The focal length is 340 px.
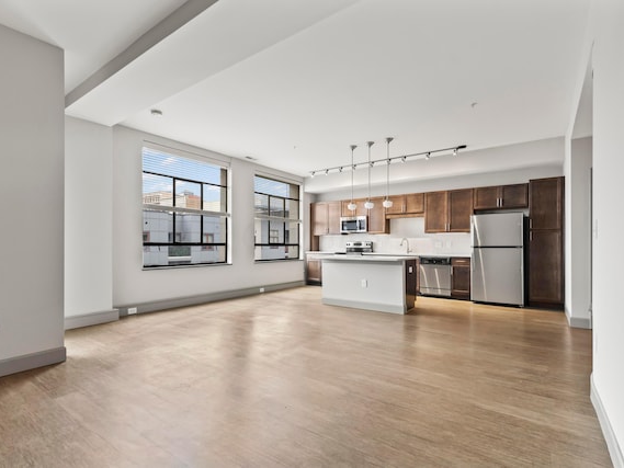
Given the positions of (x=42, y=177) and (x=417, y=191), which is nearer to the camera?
(x=42, y=177)

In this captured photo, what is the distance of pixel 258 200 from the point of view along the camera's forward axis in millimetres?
7705

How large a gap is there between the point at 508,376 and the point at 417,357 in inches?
29.6

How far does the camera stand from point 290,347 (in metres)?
3.50

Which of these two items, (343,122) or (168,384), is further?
(343,122)

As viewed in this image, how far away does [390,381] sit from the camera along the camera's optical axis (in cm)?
264

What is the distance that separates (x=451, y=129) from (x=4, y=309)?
5776 mm

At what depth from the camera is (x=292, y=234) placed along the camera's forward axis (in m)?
8.91

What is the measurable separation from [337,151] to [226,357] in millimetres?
4449

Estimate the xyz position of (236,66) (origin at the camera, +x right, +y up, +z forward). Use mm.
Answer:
(-750, 1665, 3335)

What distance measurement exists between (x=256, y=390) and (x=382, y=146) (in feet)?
15.8

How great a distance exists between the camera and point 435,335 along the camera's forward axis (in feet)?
13.0

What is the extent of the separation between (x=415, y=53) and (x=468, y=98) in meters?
1.32

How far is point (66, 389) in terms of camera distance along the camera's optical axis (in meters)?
2.52

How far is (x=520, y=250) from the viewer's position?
5.86m

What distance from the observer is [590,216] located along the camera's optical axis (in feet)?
14.1

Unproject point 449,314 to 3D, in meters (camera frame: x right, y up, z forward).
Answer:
(2.13, -1.24, 5.23)

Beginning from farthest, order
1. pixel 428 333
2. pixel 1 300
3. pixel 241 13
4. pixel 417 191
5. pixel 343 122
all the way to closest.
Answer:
1. pixel 417 191
2. pixel 343 122
3. pixel 428 333
4. pixel 1 300
5. pixel 241 13

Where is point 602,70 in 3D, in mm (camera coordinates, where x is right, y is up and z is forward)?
(1753, 985, 2030)

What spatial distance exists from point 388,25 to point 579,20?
4.76ft

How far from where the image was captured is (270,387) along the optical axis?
100 inches

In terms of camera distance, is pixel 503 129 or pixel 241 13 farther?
pixel 503 129

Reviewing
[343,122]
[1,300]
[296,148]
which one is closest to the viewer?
[1,300]
